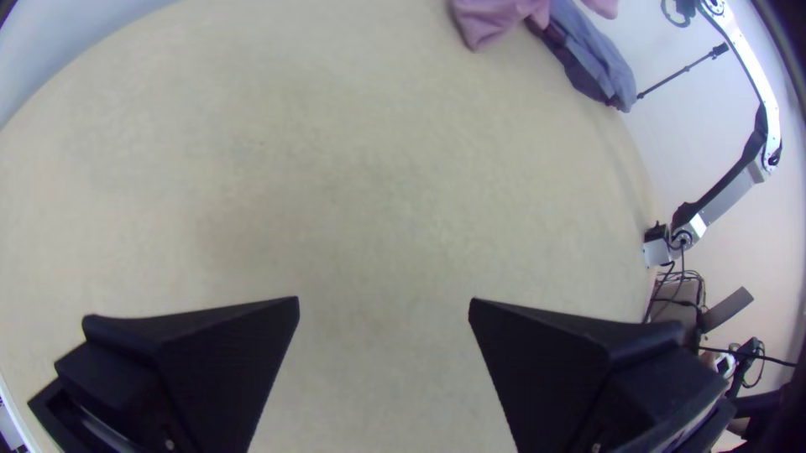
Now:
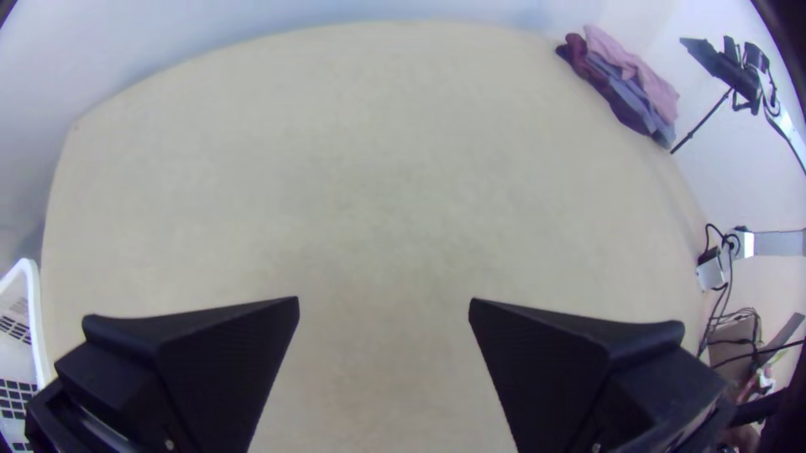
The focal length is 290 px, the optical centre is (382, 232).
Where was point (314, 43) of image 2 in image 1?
[220, 11]
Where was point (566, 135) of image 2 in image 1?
[518, 112]
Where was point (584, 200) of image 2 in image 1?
[535, 193]
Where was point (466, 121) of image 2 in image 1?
[404, 106]
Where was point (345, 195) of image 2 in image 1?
[262, 234]
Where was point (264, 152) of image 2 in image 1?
[163, 185]
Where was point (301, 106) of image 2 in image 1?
[201, 110]
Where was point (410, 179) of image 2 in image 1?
[338, 201]
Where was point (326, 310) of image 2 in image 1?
hidden
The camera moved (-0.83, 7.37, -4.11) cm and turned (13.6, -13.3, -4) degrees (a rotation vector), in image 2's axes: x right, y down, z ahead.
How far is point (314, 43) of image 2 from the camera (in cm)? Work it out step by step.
In image 1: (220, 11)
Lens distortion: too large to triangulate
Estimated depth ≈ 33.8 cm
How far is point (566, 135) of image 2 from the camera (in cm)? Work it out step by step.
In image 1: (518, 112)
Lens distortion: too large to triangulate
Estimated depth ≈ 33.9 cm
